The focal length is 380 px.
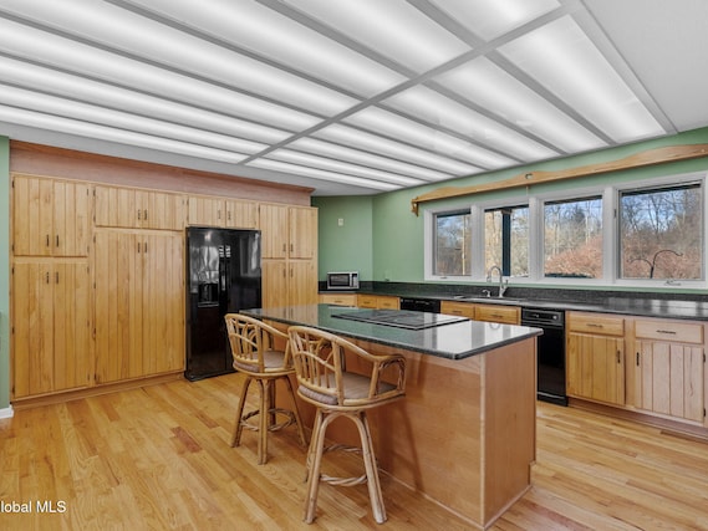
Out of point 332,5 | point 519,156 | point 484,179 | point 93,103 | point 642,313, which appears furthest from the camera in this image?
point 484,179

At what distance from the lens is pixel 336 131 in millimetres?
3187

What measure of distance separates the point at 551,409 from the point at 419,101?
2862mm

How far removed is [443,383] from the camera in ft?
6.61

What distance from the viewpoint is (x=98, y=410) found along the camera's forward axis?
10.9 ft

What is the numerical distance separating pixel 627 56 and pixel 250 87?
7.09 feet

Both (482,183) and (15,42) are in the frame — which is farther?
(482,183)

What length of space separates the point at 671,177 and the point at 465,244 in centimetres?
219

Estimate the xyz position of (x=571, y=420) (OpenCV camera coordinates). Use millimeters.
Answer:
(1784, 1278, 3239)

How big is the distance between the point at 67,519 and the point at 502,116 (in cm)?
367

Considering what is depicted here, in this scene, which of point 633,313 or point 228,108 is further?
point 633,313

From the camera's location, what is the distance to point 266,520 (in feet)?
6.22

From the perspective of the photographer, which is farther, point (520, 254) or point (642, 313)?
point (520, 254)

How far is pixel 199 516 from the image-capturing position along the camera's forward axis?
1913mm

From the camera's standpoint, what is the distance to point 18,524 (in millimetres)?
1827

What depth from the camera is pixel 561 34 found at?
1.95 m

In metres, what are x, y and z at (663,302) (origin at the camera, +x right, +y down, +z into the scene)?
(2.74, 0.33, 3.53)

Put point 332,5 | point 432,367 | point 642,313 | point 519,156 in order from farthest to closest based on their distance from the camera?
point 519,156 → point 642,313 → point 432,367 → point 332,5

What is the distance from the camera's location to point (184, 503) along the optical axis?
2022 millimetres

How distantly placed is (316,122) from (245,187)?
2.35 m

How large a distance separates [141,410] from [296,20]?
3319 mm

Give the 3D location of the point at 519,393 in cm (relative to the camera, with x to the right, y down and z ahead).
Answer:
(89, 69, 211)

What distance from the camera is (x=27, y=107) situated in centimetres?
256
